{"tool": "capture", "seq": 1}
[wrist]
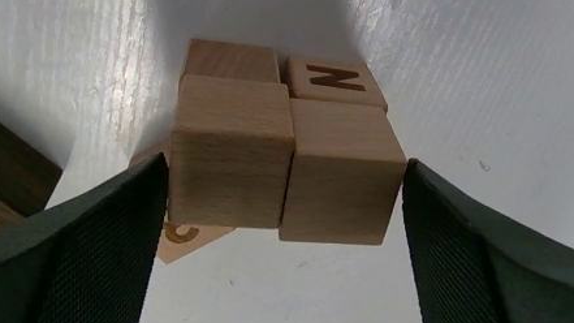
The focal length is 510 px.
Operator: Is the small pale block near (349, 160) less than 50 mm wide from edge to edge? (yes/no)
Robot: yes
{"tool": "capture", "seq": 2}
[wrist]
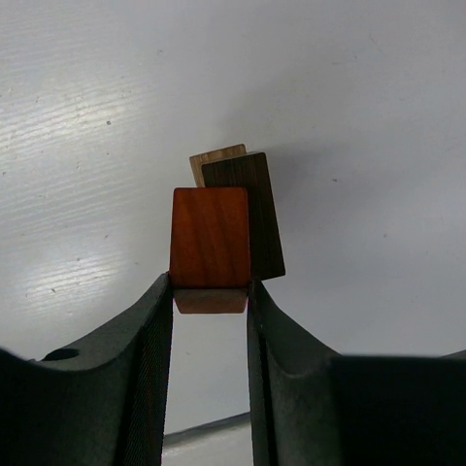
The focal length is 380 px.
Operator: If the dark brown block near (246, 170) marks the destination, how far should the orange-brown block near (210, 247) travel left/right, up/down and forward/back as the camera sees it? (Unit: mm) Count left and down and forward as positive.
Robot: [-15, -33, +29]
